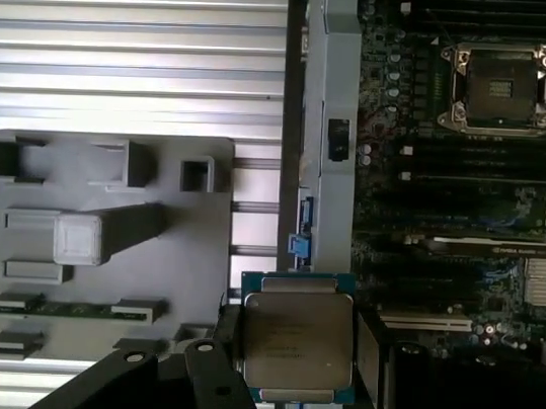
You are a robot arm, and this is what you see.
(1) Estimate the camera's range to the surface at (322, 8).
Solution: Roughly 8.0 in.
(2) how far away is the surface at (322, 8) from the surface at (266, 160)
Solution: I get 6.8 in.
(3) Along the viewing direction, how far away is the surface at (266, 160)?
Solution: Its depth is about 14.2 in.
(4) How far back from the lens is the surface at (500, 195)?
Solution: Roughly 13.4 in from the viewpoint.
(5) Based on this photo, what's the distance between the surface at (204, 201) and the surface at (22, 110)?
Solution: About 7.4 in.
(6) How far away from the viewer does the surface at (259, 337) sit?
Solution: Around 6.2 in.
